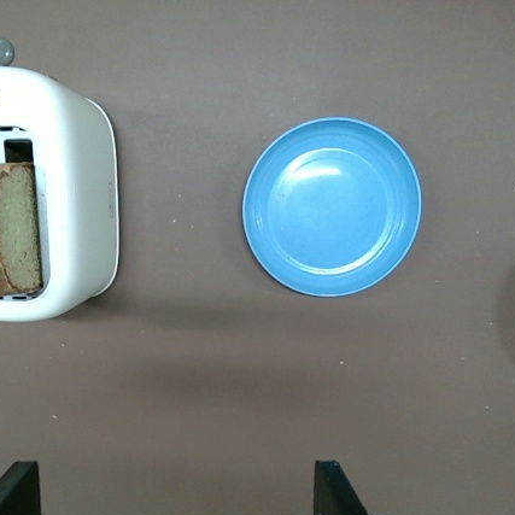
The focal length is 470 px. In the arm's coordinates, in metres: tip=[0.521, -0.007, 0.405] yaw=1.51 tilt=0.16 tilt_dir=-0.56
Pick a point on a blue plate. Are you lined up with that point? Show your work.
Blue plate: at (331, 210)
Spot straight below the gripper: (224, 269)
Gap right in the image ≈ 0.124 m
Gap up in the image ≈ 0.071 m
Image right, in the arm's axes = (cos(yaw), sin(yaw)) = (cos(1.51), sin(1.51)) = (0.061, 0.998)
Image up, in the arm's axes = (-sin(yaw), cos(yaw)) = (-0.998, 0.061)
Move = gap right × image right + gap up × image up = 0.124 × (0.061, 0.998) + 0.071 × (-0.998, 0.061) = (-0.063, 0.128) m
New position = tip + move = (0.521, -0.007) + (-0.063, 0.128) = (0.458, 0.121) m
Distance to move = √((-0.063)² + 0.128²) = 0.143 m
Lined up (within 0.02 m)? 0.143 ≥ 0.02, so no
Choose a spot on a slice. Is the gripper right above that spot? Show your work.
Slice: at (4, 199)
Spot straight below the gripper: (224, 269)
Gap right in the image ≈ -0.160 m
Gap up in the image ≈ 0.091 m
Image right, in the arm's axes = (cos(yaw), sin(yaw)) = (cos(1.51), sin(1.51)) = (0.061, 0.998)
Image up, in the arm's axes = (-sin(yaw), cos(yaw)) = (-0.998, 0.061)
Move = gap right × image right + gap up × image up = -0.160 × (0.061, 0.998) + 0.091 × (-0.998, 0.061) = (-0.101, -0.154) m
New position = tip + move = (0.521, -0.007) + (-0.101, -0.154) = (0.420, -0.161) m
Distance to move = √((-0.101)² + (-0.154)²) = 0.184 m
Lined up (within 0.02 m)? 0.184 ≥ 0.02, so no
